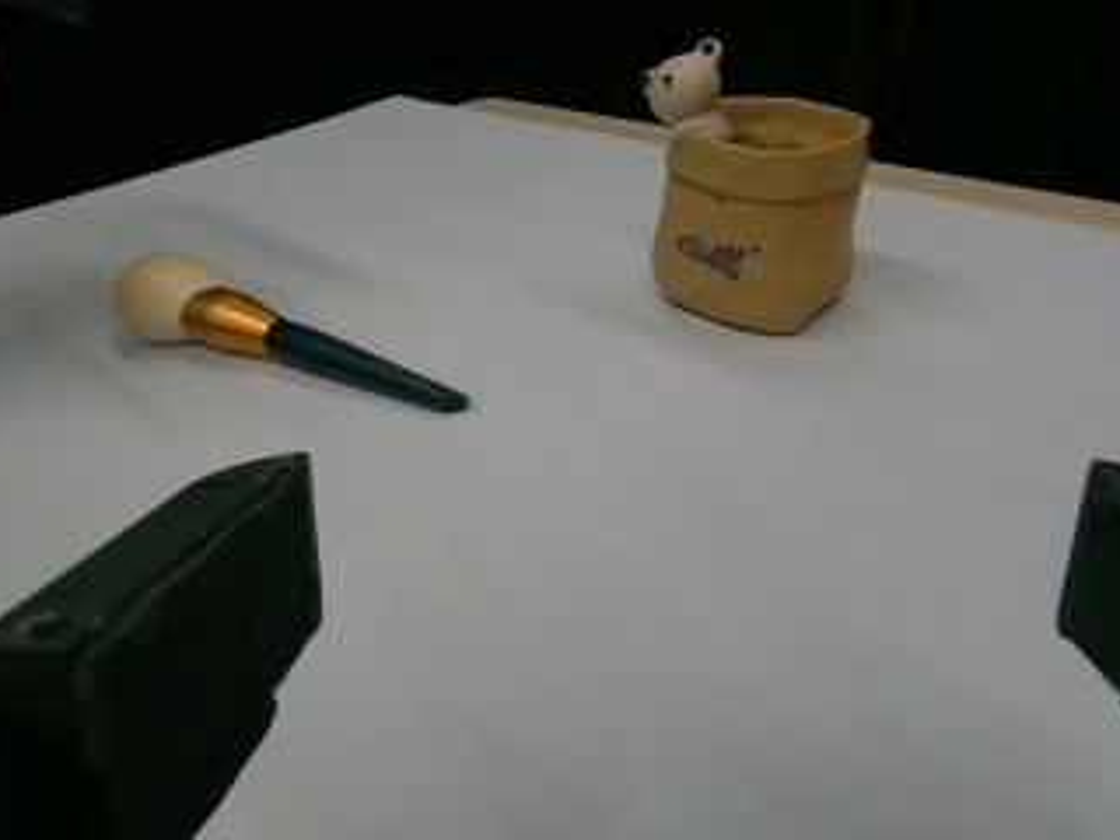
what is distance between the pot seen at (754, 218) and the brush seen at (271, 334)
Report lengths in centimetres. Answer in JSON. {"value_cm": 20.1}
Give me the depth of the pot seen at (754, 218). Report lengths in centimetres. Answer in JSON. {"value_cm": 28.7}
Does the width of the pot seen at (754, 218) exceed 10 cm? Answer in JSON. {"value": false}
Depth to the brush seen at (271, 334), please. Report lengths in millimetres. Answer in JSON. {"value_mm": 314}
